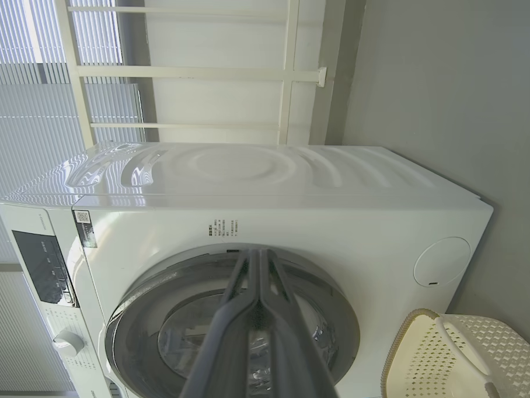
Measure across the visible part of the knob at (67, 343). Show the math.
Actual size ≈ 5.5 cm
Edges: (60, 332), (76, 355)
Apparent size = sqrt((76 - 60)^2 + (355 - 332)^2) = 28 px
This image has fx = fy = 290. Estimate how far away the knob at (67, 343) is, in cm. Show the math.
Depth = focal length * actual size / apparent size = 290 * 5.5 / 28 = 57.0 cm
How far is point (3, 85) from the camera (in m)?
1.10
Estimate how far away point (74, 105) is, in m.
1.15
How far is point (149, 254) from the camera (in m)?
0.46
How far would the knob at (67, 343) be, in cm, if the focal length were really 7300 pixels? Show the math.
Depth = focal length * actual size / apparent size = 7300 * 5.5 / 28 = 1433.9 cm
